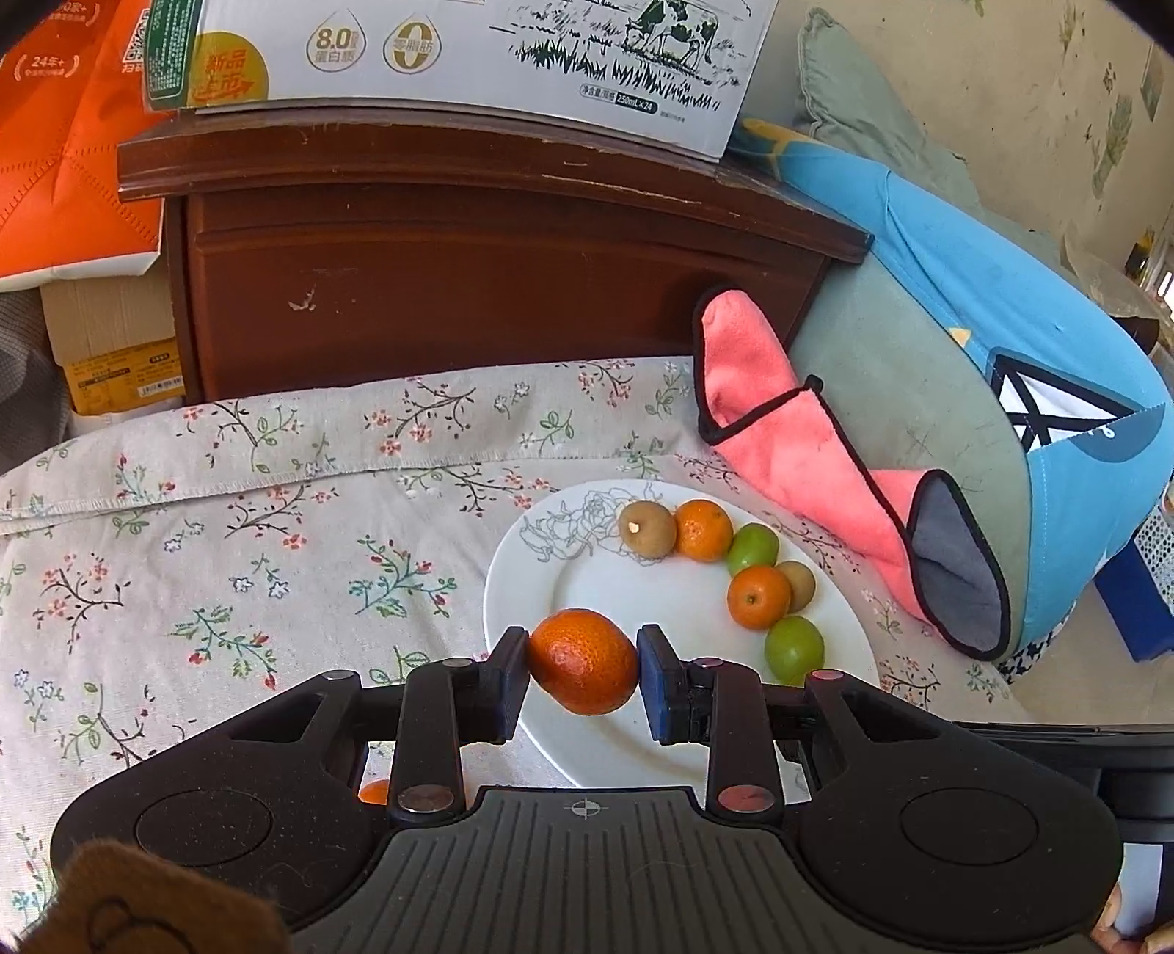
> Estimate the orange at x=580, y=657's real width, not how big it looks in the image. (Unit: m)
~0.03m.
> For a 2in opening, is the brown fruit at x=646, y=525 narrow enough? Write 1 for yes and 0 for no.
1
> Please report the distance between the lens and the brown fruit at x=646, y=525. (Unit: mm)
~271mm.
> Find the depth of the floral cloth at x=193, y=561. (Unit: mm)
~206mm.
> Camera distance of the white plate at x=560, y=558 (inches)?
~10in.
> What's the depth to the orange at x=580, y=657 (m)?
~0.14m.
